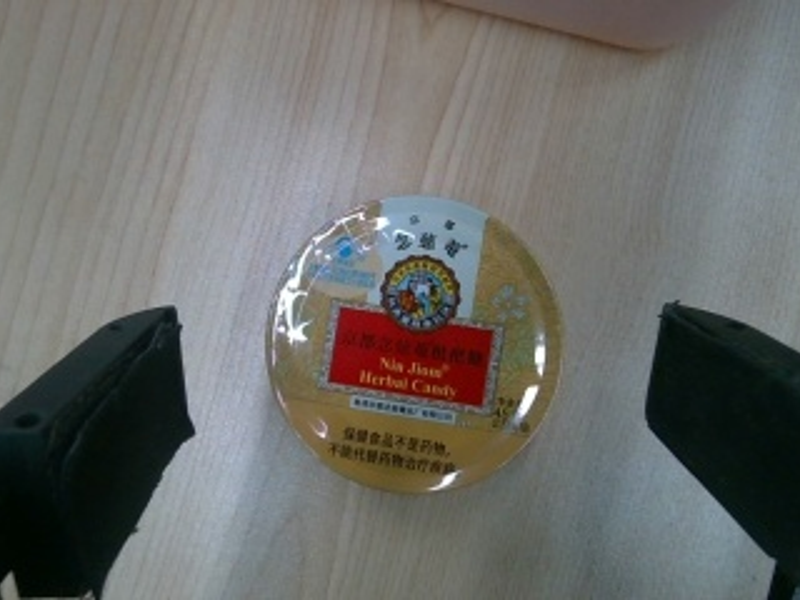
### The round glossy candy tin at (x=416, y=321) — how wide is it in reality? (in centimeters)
Looks like 6.8 centimeters.

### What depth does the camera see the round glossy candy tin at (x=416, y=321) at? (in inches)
5.0 inches.

